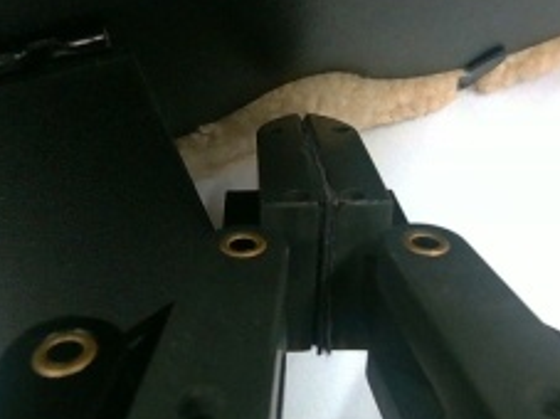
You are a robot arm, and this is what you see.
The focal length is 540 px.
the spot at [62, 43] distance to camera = 9.4 centimeters
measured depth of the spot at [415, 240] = 8.2 centimeters
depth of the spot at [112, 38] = 9.9 centimeters
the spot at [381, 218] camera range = 8.6 centimeters
